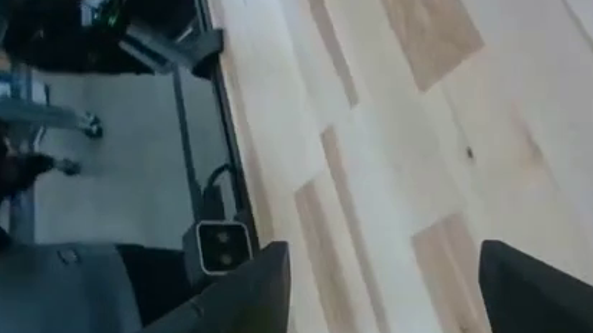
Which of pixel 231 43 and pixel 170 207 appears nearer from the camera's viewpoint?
pixel 231 43

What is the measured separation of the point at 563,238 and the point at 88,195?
12.016ft

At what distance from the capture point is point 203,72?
497 mm

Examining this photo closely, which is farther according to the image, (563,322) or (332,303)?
(332,303)

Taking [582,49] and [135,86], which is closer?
[582,49]

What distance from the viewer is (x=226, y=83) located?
459 millimetres

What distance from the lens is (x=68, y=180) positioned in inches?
153.06

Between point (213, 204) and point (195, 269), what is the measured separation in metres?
0.059

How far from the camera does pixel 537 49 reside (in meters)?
0.222

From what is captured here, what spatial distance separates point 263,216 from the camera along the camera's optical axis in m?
0.386

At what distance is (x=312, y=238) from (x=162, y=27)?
513mm

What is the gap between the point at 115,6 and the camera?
2.271ft

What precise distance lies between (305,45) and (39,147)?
418.5 centimetres

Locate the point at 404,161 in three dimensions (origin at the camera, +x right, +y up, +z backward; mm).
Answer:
(66, 3, -279)

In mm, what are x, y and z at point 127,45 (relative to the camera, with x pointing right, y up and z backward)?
(-258, 186, -746)

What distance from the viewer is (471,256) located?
23.6 centimetres

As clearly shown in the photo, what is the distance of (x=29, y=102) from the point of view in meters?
3.251

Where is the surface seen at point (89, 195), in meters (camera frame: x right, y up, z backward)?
(-1.464, -0.212, -3.462)

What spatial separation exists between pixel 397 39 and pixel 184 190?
2198 mm

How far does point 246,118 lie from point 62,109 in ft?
10.954

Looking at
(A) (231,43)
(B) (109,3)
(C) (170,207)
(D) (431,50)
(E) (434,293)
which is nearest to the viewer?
(E) (434,293)

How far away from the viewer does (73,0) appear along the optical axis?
0.692m

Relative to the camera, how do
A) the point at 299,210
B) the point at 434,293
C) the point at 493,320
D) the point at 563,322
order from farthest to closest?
the point at 299,210 → the point at 434,293 → the point at 493,320 → the point at 563,322
